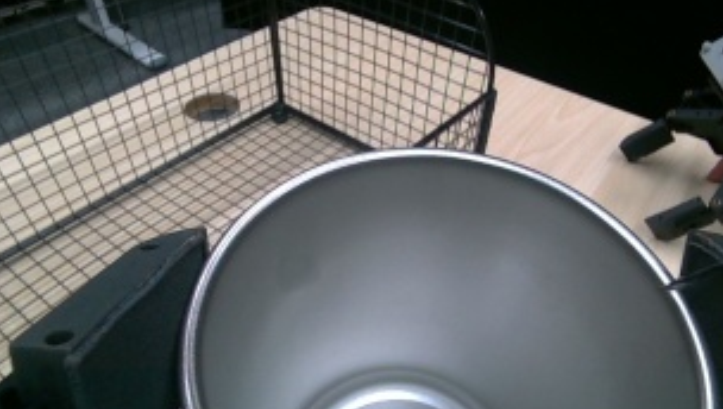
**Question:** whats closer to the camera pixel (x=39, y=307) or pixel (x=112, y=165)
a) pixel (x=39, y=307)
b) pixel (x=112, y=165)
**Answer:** a) pixel (x=39, y=307)

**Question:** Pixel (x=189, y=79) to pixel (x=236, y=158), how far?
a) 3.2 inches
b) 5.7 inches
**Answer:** b) 5.7 inches

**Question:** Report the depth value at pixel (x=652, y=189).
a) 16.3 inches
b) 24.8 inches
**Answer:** a) 16.3 inches

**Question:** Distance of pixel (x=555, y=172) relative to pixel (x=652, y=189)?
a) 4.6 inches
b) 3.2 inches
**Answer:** b) 3.2 inches

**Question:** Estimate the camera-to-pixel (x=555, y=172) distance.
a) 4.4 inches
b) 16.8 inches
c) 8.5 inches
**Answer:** b) 16.8 inches

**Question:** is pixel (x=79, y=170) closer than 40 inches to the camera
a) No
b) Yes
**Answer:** b) Yes

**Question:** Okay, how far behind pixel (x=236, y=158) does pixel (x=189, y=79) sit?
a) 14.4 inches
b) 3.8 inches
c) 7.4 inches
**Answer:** b) 3.8 inches

